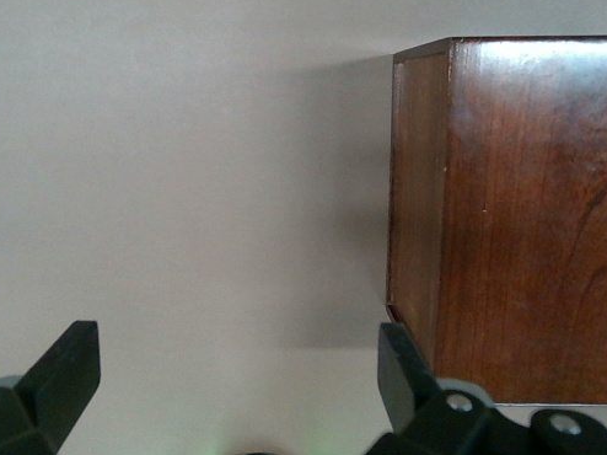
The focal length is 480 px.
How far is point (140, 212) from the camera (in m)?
0.653
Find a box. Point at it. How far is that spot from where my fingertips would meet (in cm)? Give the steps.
Where the fingertips would meet: at (238, 347), depth ≈ 16.4 cm
Box: at (536, 225), depth ≈ 42.4 cm
Forward = object depth - fingertip depth = 42.4 - 16.4 = 26.0 cm
Right of the fingertips ≈ 25.1 cm
Down from the fingertips ≈ -1.0 cm
Straight-line distance = sqrt(forward^2 + right^2 + down^2) = sqrt(26.0^2 + 25.1^2 + (-1.0)^2) = 36.2 cm
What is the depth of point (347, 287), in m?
0.661
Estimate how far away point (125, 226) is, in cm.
65.6
